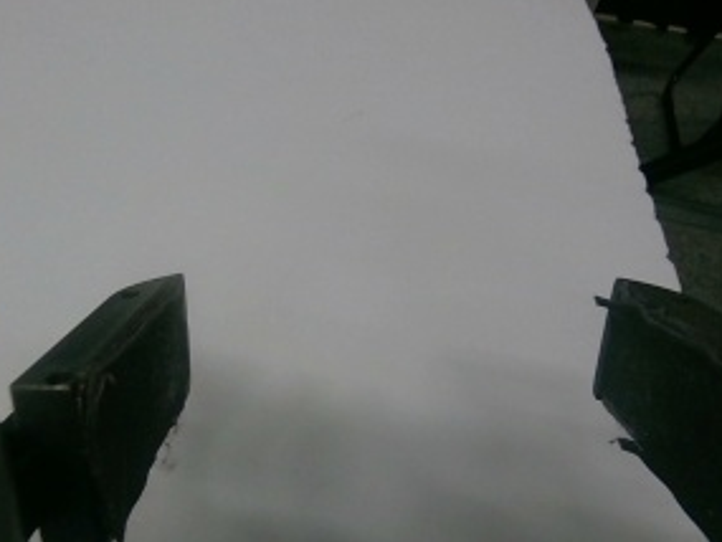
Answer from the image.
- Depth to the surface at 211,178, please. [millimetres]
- 185 mm
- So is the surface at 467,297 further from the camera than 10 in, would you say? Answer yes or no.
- No
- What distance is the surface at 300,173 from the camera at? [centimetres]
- 19.1 cm
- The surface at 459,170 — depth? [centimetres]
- 20.2 cm
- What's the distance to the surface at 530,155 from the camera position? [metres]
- 0.213 m
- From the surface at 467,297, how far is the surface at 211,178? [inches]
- 3.7 in
